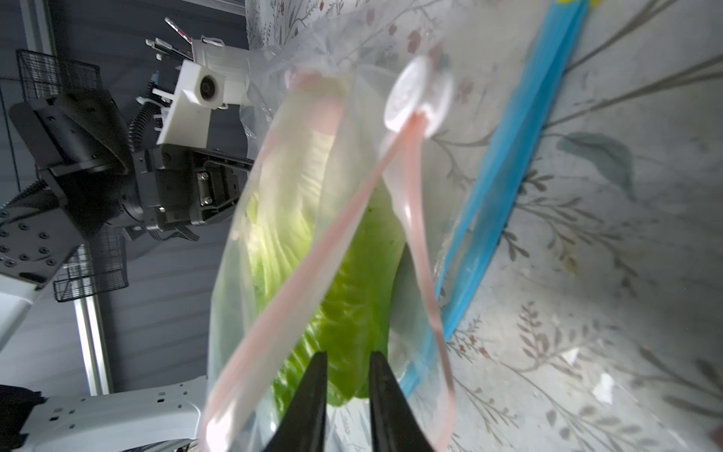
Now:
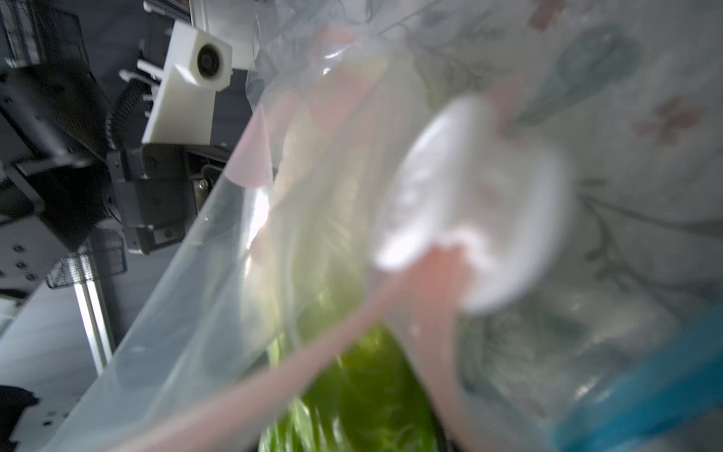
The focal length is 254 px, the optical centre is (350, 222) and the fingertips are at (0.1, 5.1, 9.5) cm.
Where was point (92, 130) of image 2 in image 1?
[116, 139]
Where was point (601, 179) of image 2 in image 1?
[447, 129]
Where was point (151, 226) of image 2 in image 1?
[164, 209]
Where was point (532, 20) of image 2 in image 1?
[409, 48]
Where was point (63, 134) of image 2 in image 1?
[91, 143]
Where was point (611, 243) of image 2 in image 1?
[455, 164]
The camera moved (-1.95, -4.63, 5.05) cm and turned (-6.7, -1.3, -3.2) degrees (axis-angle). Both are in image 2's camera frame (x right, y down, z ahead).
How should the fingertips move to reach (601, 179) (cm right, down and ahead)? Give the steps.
In image 1: (447, 129)
Lens distortion: small
Corrected for the turn = (447, 129) rotated by (6.7, 1.3, 3.2) degrees = (465, 99)
Disparity in x = 465 − 601 = -136 px
Pixels from centre = 465 − 350 = 115 px
Depth = (focal length × move right − pixels from centre × move ahead) ÷ disparity = (254 × (-1.95) − 115 × 5.05) ÷ (-136) = (-495.3 − 580.75) ÷ (-136) = -1076.05 ÷ (-136) = 7.9 cm
Right of the camera ≈ 7.9 cm
Down from the camera ≈ -1.2 cm
Offset = (right, down, depth) − fingertips = (7.9, -1.2, 7.9) − (0.1, 5.1, 9.5) = (7.8, -6.3, -1.6) cm
Would the fingertips close on that exact spot? no
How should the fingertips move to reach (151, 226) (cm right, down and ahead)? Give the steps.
In image 1: (164, 209)
Lens distortion: small
Corrected for the turn = (164, 209) rotated by (6.7, 1.3, 3.2) degrees = (172, 169)
Disparity in y = 169 − 226 = -57 px
Pixels from centre = 169 − 222 = -53 px
Depth = (focal length × move down − pixels from centre × move ahead) ÷ disparity = (254 × (-4.63) − (-53) × 5.05) ÷ (-57) = (-1176.02 − (-267.65)) ÷ (-57) = -908.37 ÷ (-57) = 15.9 cm
Right of the camera = (x − centre x) × depth ÷ focal length = (151 − 350) × 15.9 ÷ 254 = -12.5 cm
Down from the camera = (y − centre y) × depth ÷ focal length = (226 − 222) × 15.9 ÷ 254 = 0.3 cm
Offset = (right, down, depth) − fingertips = (-12.5, 0.3, 15.9) − (0.1, 5.1, 9.5) = (-12.6, -4.8, 6.4) cm
Would the fingertips close on that exact spot? no
